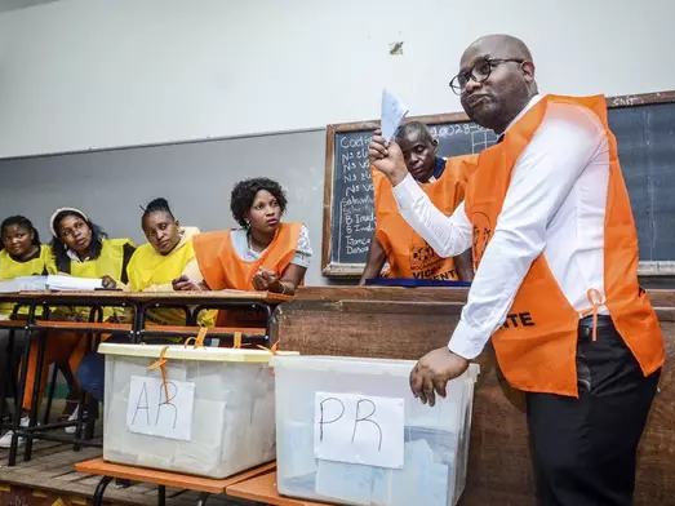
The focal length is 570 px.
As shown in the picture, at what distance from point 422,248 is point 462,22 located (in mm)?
1957

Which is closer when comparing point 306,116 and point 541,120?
point 541,120

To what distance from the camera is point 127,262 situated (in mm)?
3509

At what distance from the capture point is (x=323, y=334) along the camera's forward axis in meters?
1.48

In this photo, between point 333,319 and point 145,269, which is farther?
point 145,269

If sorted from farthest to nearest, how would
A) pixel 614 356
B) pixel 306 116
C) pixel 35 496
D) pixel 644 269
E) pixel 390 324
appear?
pixel 306 116
pixel 644 269
pixel 35 496
pixel 390 324
pixel 614 356

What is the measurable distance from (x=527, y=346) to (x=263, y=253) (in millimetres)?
1884

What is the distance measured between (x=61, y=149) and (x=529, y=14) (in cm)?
361

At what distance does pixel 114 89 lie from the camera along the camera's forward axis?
4.47 m

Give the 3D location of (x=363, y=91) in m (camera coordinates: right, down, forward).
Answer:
(0.17, -1.06, 3.76)

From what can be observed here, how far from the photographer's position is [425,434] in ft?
3.59

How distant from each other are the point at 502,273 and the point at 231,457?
2.40 feet

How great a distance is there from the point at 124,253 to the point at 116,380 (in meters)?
2.30

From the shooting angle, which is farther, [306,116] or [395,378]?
[306,116]

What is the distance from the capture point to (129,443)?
1338 mm

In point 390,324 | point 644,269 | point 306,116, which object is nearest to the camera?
point 390,324

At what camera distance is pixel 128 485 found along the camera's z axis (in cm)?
203

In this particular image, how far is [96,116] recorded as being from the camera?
448 centimetres

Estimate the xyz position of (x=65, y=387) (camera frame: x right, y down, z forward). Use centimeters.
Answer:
(-200, 99, 410)

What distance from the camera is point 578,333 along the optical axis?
1.00 m

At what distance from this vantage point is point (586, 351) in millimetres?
1000

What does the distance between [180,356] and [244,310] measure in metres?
1.22

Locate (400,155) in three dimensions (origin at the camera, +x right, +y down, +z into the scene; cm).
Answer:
(15, -23, 134)
